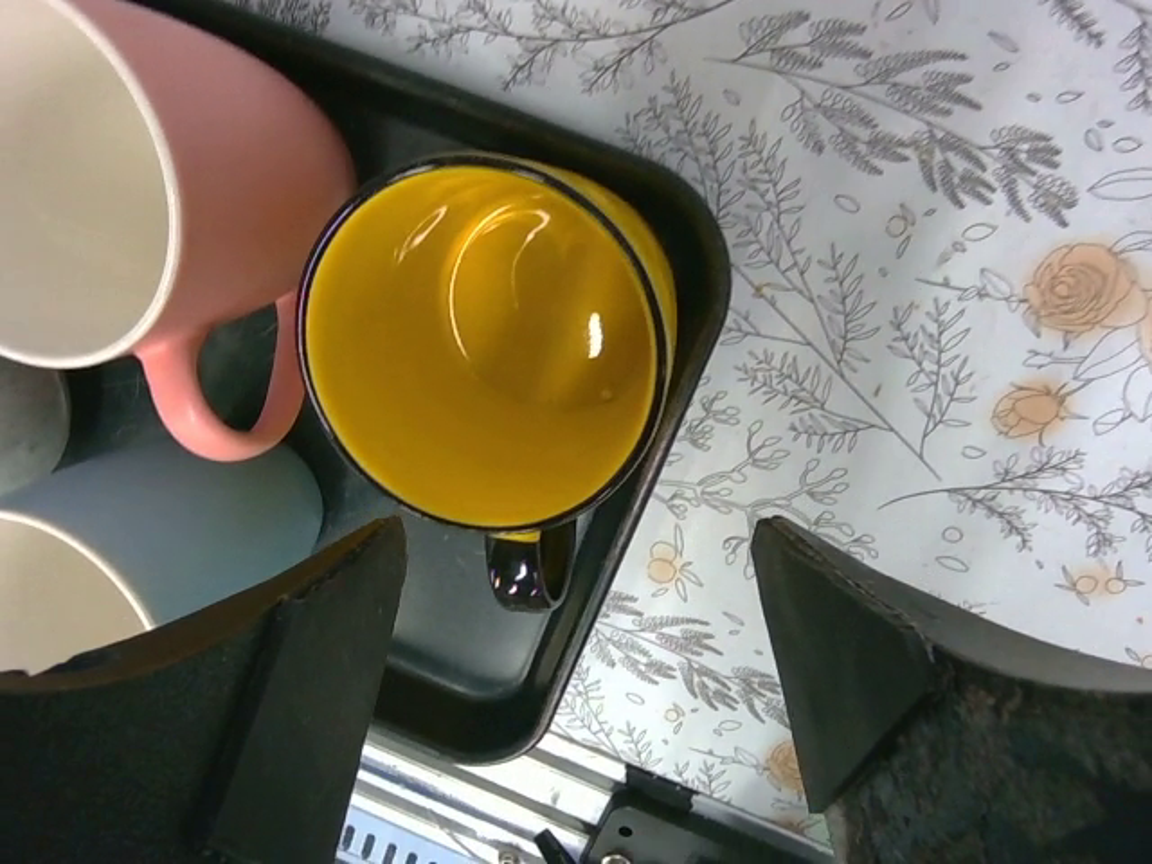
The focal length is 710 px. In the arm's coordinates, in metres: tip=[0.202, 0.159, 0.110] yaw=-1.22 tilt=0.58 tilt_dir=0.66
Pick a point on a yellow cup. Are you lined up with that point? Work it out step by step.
Yellow cup: at (490, 297)
Where the gripper would land: (595, 494)
Offset right in the picture ≈ -0.051 m
Offset up in the picture ≈ 0.035 m
Picture right, in the arm's axes = (cos(yaw), sin(yaw)) = (cos(-1.22), sin(-1.22)) = (0.344, -0.939)
Picture up, in the arm's axes = (-sin(yaw), cos(yaw)) = (0.939, 0.344)
Move = offset right × picture right + offset up × picture up = -0.051 × (0.344, -0.939) + 0.035 × (0.939, 0.344) = (0.015, 0.060) m
New position = tip + move = (0.202, 0.159) + (0.015, 0.060) = (0.217, 0.219) m
Length of the move = √(0.015² + 0.060²) = 0.062 m
Lined up (within 0.02 m)? 0.062 ≥ 0.02, so no
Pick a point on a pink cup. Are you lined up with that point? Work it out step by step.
Pink cup: at (173, 179)
Where the gripper would land: (595, 494)
Offset right in the picture ≈ -0.084 m
Offset up in the picture ≈ 0.071 m
Picture right, in the arm's axes = (cos(yaw), sin(yaw)) = (cos(-1.22), sin(-1.22)) = (0.344, -0.939)
Picture up, in the arm's axes = (-sin(yaw), cos(yaw)) = (0.939, 0.344)
Move = offset right × picture right + offset up × picture up = -0.084 × (0.344, -0.939) + 0.071 × (0.939, 0.344) = (0.038, 0.103) m
New position = tip + move = (0.202, 0.159) + (0.038, 0.103) = (0.240, 0.262) m
Length of the move = √(0.038² + 0.103²) = 0.110 m
Lined up (within 0.02 m)? 0.110 ≥ 0.02, so no
